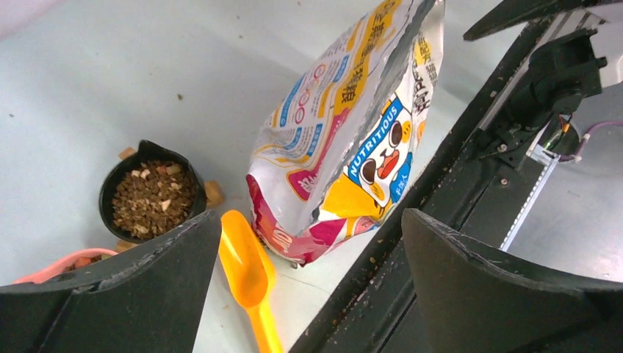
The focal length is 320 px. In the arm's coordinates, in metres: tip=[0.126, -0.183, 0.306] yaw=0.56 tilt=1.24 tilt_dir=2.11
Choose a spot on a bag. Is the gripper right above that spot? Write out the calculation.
Bag: at (331, 178)
Spot straight below the gripper: (305, 271)
Offset right in the picture ~ 0.017 m
Offset up in the picture ~ 0.042 m
Picture right, in the arm's axes = (cos(yaw), sin(yaw)) = (cos(0.56), sin(0.56)) = (0.847, 0.531)
Picture up, in the arm's axes = (-sin(yaw), cos(yaw)) = (-0.531, 0.847)
Move = offset right * picture right + offset up * picture up = 0.017 * (0.847, 0.531) + 0.042 * (-0.531, 0.847) = (-0.008, 0.045) m
Goal = tip + move = (0.126, -0.183) + (-0.008, 0.045) = (0.118, -0.138) m
Distance to move = sqrt((-0.008)**2 + 0.045**2) = 0.046 m
Lined up (within 0.02 m)? 0.046 >= 0.02, so no
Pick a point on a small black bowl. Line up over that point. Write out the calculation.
Small black bowl: at (150, 152)
Spot straight below the gripper: (305, 271)
Offset right in the picture ~ -0.211 m
Offset up in the picture ~ 0.151 m
Picture right, in the arm's axes = (cos(yaw), sin(yaw)) = (cos(0.56), sin(0.56)) = (0.847, 0.531)
Picture up, in the arm's axes = (-sin(yaw), cos(yaw)) = (-0.531, 0.847)
Move = offset right * picture right + offset up * picture up = -0.211 * (0.847, 0.531) + 0.151 * (-0.531, 0.847) = (-0.259, 0.016) m
Goal = tip + move = (0.126, -0.183) + (-0.259, 0.016) = (-0.133, -0.167) m
Distance to move = sqrt((-0.259)**2 + 0.016**2) = 0.259 m
Lined up before the move (within 0.02 m)? 0.259 >= 0.02, so no
